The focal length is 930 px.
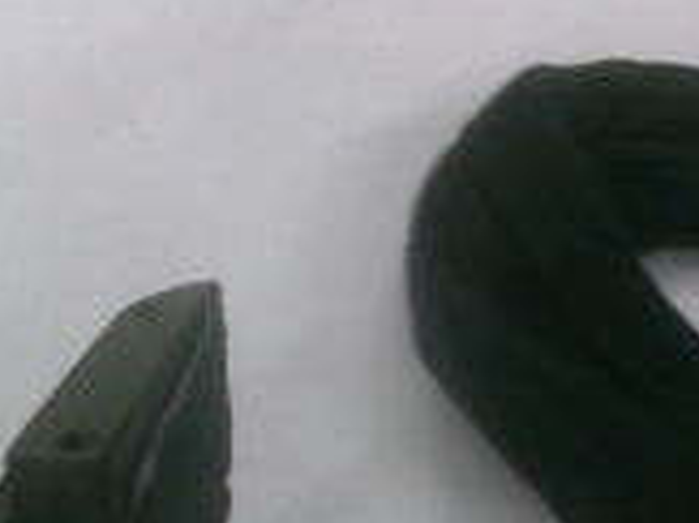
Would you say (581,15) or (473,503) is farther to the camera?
(581,15)

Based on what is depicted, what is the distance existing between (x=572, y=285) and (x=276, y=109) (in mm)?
70

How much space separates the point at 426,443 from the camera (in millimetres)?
158

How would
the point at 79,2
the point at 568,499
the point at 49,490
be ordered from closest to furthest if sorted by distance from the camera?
the point at 49,490 < the point at 568,499 < the point at 79,2

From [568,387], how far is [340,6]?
0.329 ft

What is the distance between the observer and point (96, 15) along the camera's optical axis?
0.663ft

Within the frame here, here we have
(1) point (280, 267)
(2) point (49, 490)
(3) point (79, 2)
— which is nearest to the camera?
(2) point (49, 490)

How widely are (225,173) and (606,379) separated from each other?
8.2 cm

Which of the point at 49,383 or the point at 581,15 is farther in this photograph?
the point at 581,15

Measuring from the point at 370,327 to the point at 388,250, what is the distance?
17 mm

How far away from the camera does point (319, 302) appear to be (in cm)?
17.1

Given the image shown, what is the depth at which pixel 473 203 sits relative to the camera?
177 mm

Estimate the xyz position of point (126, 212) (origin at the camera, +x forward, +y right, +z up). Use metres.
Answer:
(0.177, -0.042, 0.009)

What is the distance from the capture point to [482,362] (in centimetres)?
16.3

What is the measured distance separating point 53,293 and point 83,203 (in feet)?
0.065

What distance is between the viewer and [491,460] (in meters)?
0.158

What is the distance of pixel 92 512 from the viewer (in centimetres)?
7.0

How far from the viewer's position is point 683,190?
18.3 cm

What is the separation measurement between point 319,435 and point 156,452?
0.271 feet

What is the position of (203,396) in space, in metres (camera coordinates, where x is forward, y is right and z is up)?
(0.091, -0.014, -0.013)

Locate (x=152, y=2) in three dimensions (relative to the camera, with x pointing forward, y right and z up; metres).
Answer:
(0.205, -0.043, 0.056)

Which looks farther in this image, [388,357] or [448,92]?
[448,92]

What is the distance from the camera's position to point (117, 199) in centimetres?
17.9
